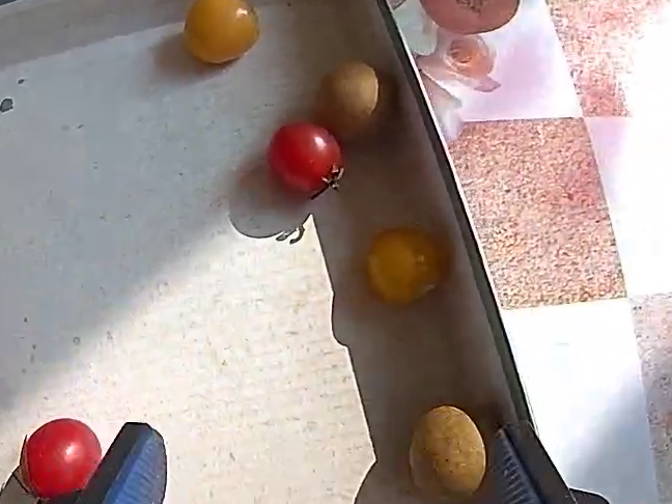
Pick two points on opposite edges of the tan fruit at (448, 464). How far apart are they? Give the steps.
Physical size ≈ 2.4 cm
Endpoints: (448, 404), (448, 499)
Size in pixels = 499 - 404 = 95 px
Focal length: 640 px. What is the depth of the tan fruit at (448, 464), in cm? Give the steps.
Depth = focal length * physical size / size in pixels = 640 * 2.4 / 95 = 16.2 cm
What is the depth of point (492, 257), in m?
0.20
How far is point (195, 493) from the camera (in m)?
0.17
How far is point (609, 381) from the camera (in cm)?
18.1
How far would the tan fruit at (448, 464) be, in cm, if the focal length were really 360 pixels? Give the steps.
Depth = focal length * physical size / size in pixels = 360 * 2.4 / 95 = 9.1 cm
